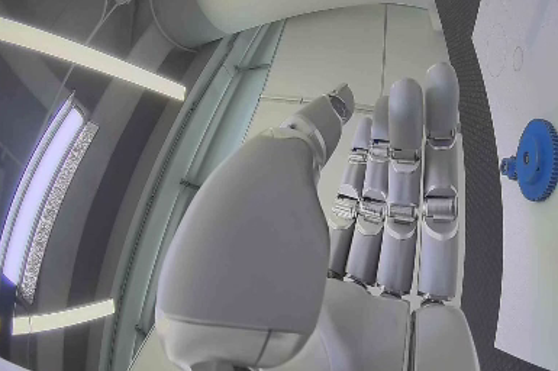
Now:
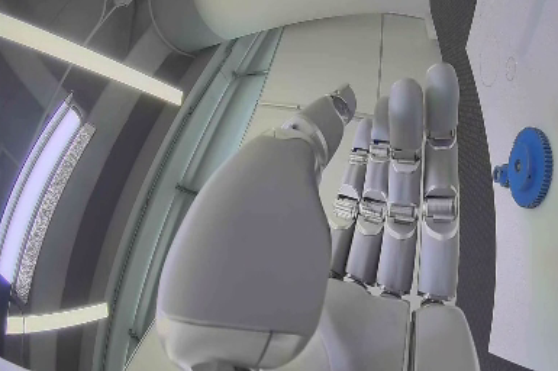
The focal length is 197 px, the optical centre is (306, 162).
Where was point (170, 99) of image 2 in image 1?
[173, 94]
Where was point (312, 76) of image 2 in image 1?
[315, 68]
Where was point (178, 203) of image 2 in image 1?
[183, 199]
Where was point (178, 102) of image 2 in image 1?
[181, 97]
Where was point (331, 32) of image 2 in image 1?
[333, 24]
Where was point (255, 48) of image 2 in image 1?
[258, 41]
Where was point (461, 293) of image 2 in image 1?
[467, 288]
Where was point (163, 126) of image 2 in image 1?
[166, 123]
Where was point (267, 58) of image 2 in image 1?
[270, 51]
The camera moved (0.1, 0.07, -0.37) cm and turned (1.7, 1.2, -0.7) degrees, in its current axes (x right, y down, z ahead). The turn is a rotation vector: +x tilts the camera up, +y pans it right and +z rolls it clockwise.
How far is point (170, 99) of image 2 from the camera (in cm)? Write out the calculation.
Same point in image 1: (173, 94)
Lens distortion: too large to triangulate
Depth by eye ≈ 123.1 cm
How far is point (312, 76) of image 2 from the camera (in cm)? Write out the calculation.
Same point in image 1: (315, 68)
Lens distortion: too large to triangulate
Depth by eye ≈ 143.2 cm
